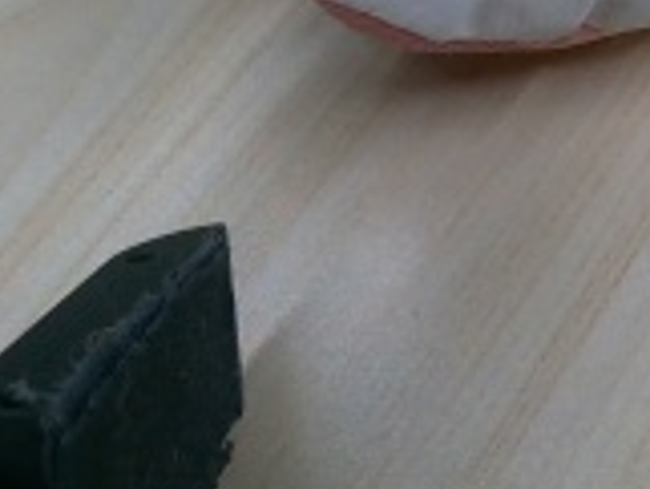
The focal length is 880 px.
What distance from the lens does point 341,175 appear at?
119mm

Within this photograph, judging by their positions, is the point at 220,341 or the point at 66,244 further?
the point at 66,244

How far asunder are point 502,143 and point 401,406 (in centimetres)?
3.8

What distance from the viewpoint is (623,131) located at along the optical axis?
11.5 cm

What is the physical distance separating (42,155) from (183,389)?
0.197 feet

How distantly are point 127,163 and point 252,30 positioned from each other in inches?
1.06

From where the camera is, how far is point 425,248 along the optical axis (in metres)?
0.112

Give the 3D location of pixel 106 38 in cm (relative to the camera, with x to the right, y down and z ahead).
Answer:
(-3.1, -3.0, 13.6)

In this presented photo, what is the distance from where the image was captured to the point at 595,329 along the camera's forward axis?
0.103 m

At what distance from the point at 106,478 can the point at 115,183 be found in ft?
0.206

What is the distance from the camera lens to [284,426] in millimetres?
105

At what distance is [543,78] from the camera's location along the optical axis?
121 mm

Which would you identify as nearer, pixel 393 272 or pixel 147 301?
pixel 147 301

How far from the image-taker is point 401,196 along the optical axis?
4.56 inches

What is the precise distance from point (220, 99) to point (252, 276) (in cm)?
2.8

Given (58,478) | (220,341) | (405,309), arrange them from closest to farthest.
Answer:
(58,478) → (220,341) → (405,309)

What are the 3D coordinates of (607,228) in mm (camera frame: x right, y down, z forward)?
(36, -2, 109)

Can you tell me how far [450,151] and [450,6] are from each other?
0.021 meters

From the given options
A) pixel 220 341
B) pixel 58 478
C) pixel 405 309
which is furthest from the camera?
pixel 405 309

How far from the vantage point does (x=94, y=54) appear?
0.135m

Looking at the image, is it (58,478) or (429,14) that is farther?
(429,14)

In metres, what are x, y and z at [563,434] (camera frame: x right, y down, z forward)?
(0.027, 0.022, 0.098)

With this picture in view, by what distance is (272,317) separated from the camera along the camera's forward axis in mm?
111
